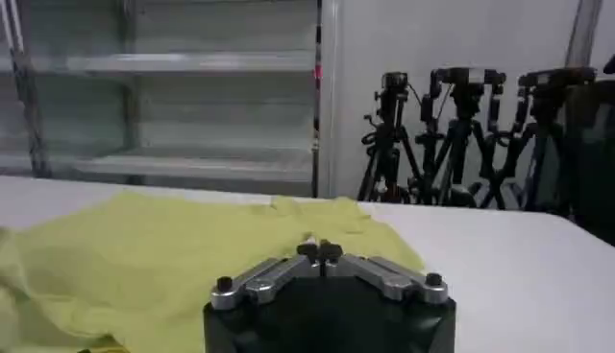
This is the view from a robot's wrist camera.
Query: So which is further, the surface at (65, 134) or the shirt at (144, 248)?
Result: The farther one is the surface at (65, 134).
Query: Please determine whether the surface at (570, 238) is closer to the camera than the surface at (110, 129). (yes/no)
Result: Yes.
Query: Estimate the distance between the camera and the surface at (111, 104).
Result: I'd estimate 54.2 in.
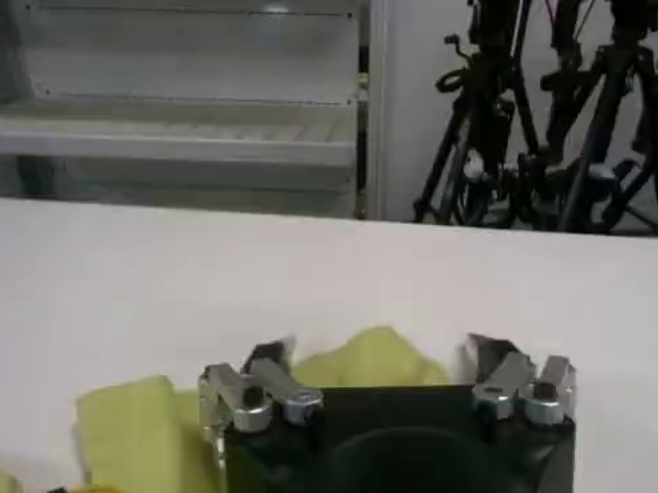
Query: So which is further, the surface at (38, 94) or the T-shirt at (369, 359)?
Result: The farther one is the surface at (38, 94).
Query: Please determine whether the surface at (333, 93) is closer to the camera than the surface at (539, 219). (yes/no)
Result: No.
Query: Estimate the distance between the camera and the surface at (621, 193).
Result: I'd estimate 37.5 in.
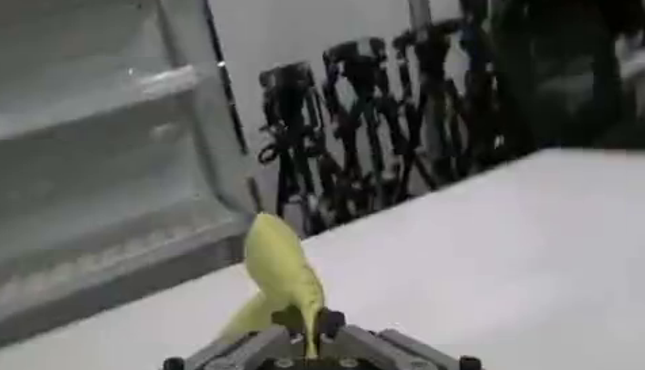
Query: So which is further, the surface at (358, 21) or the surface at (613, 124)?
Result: The farther one is the surface at (358, 21).
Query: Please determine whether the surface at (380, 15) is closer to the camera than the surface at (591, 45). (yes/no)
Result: No.
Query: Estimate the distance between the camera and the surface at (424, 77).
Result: I'd estimate 60.1 in.
